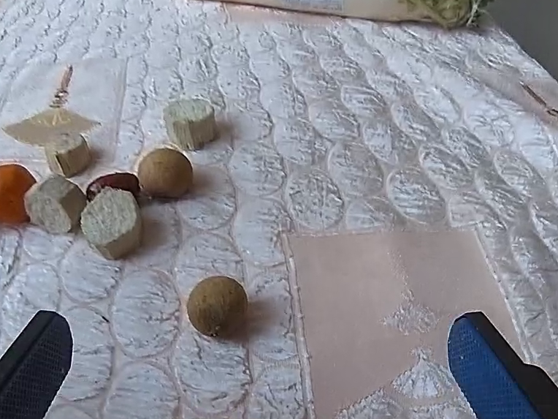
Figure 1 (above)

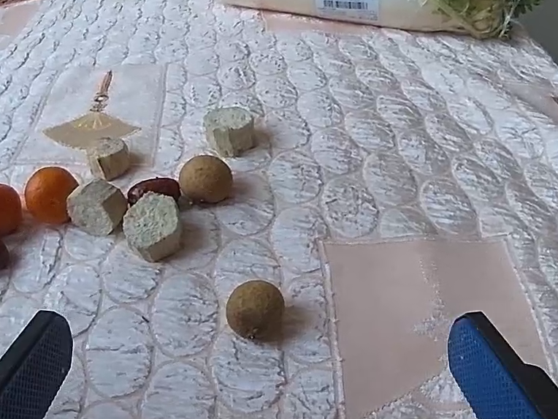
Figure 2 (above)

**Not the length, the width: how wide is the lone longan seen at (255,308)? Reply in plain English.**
roughly 0.025 metres

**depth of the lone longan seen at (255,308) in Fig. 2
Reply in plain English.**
Its depth is about 0.180 metres.

